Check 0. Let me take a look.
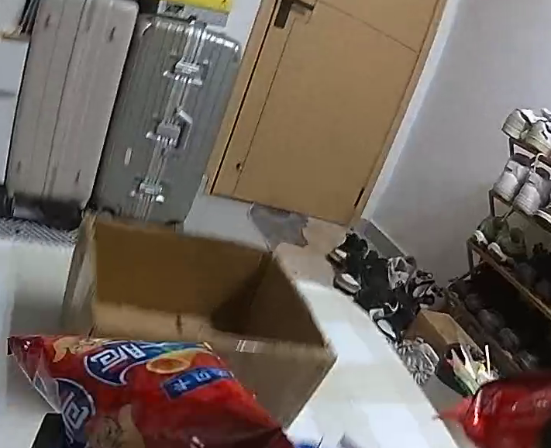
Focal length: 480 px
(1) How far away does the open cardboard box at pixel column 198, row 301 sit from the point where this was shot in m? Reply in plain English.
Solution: Approximately 0.54 m.
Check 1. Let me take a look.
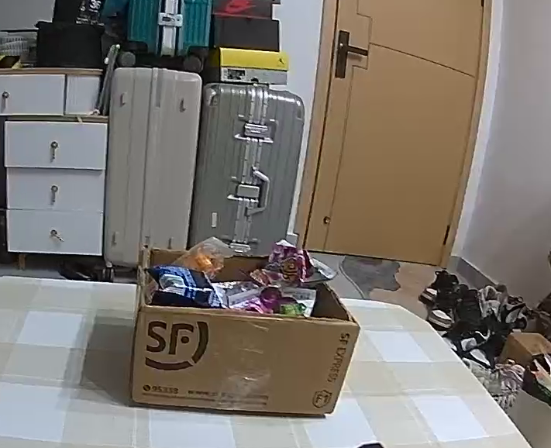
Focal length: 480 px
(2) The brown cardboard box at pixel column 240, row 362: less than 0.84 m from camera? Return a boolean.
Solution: True
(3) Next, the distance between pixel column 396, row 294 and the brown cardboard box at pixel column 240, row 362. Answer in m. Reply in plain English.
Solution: They're about 2.07 m apart.
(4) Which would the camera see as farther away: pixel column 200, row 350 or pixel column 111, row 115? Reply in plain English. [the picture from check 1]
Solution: Pixel column 111, row 115 is further.
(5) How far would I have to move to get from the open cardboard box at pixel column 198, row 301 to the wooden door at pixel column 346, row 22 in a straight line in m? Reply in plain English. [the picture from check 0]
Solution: I get 2.40 m.
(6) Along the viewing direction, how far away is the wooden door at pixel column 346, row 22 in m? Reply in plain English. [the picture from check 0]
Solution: It's roughly 2.53 m from the lens.
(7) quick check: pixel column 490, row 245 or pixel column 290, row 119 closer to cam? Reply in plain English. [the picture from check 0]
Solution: Pixel column 490, row 245 is closer to the camera.
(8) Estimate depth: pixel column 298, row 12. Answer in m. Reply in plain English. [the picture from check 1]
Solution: It's 2.32 m away.
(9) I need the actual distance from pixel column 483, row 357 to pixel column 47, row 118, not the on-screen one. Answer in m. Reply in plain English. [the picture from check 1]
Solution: roughly 1.92 m
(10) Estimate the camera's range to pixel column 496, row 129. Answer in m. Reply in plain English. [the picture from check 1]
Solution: It's 2.82 m away.
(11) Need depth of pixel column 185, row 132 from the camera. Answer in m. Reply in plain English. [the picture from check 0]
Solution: I'd say 1.73 m.
